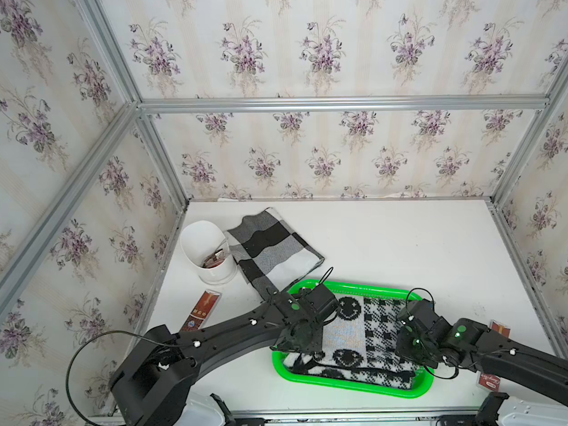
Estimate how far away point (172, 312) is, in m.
0.940
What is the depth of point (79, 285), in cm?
77.6
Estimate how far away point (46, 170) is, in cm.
69.1
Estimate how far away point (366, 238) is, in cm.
112.3
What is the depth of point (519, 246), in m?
1.155
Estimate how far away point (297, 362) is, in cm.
76.7
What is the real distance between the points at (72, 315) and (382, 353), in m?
0.718
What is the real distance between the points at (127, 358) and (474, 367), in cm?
54.6
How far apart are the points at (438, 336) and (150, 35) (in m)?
0.986
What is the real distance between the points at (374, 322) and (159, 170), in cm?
86.3
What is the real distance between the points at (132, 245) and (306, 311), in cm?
65.3
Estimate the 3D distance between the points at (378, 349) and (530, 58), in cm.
87.7
